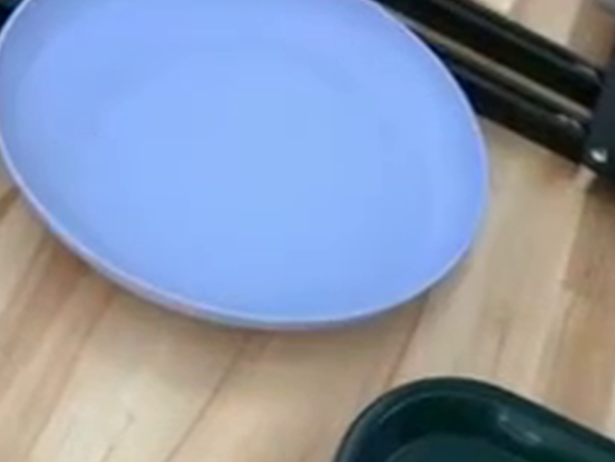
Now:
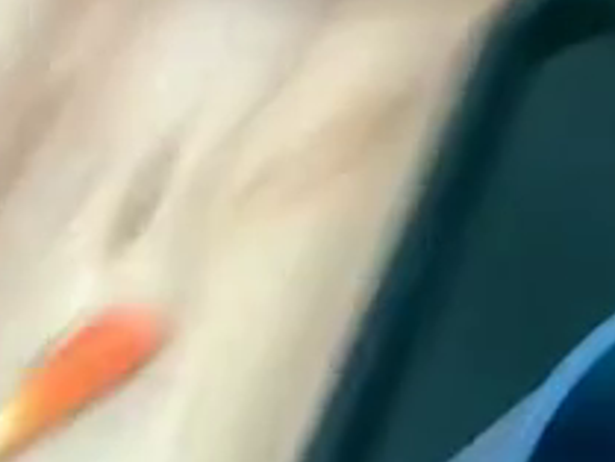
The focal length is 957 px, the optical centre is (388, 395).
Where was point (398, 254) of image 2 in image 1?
out of view
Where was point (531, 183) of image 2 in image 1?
out of view
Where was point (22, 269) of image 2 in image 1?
out of view
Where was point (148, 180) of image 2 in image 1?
out of view
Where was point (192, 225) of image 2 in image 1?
out of view
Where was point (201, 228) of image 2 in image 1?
out of view
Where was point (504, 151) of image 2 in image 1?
out of view
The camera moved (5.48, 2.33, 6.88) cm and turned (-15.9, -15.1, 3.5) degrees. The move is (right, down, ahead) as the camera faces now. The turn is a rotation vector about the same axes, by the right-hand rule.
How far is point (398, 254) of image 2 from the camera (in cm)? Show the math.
In image 1: out of view, so can't triangulate
Estimated depth ~ 31.2 cm
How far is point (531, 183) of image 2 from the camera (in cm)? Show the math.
In image 1: out of view, so can't triangulate
Estimated depth ~ 33.9 cm
